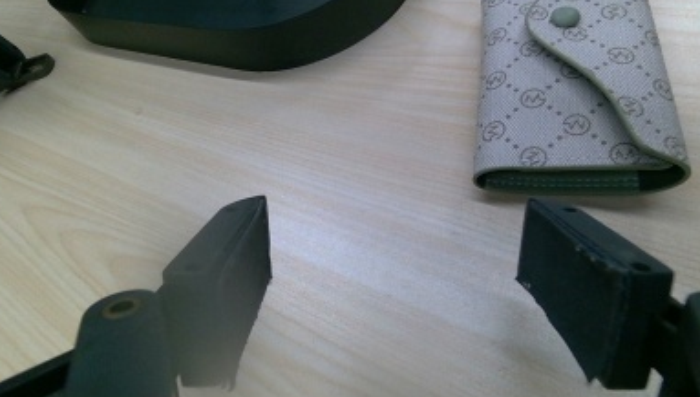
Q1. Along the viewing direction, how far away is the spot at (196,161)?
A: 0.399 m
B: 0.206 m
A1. B: 0.206 m

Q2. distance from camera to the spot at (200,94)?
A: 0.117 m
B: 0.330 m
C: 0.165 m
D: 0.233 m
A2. D: 0.233 m

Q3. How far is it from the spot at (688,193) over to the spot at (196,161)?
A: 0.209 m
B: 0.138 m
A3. A: 0.209 m

